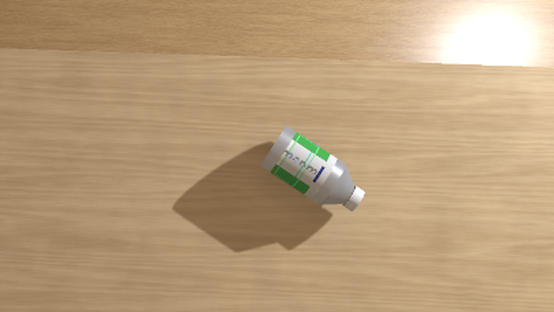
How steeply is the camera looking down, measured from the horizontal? 84 deg
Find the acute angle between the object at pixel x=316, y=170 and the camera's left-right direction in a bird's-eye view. 33 deg
